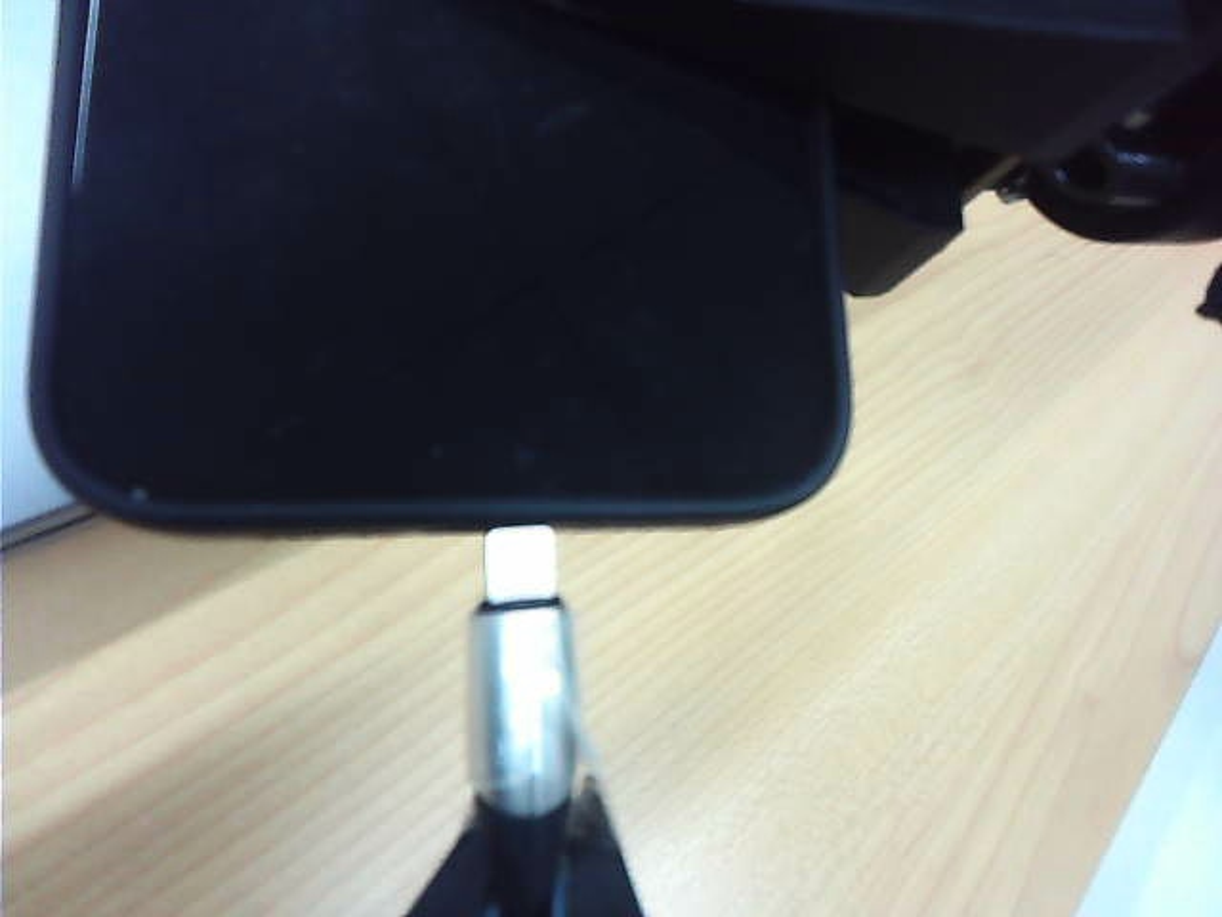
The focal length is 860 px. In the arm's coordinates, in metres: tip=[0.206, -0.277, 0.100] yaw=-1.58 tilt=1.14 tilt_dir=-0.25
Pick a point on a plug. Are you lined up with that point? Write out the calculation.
Plug: pixel (522, 650)
Where the gripper would land if lowered vertically: (369, 883)
Offset right in the picture ≈ -0.011 m, after correcting for the viewing angle (in raw pixels, the point is right of the landing spot)
Offset up in the picture ≈ 0.010 m
Picture right, in the arm's axes = (cos(yaw), sin(yaw)) = (cos(-1.58), sin(-1.58)) = (-0.009, -1.000)
Picture up, in the arm's axes = (-sin(yaw), cos(yaw)) = (1.000, -0.009)
Move = offset right × picture right + offset up × picture up = -0.011 × (-0.009, -1.000) + 0.010 × (1.000, -0.009) = (0.010, 0.011) m
Target = tip + move = (0.206, -0.277) + (0.010, 0.011) = (0.216, -0.266) m
Distance to move = √(0.010² + 0.011²) = 0.015 m
Lined up (within 0.02 m)? 0.015 < 0.02, so yes
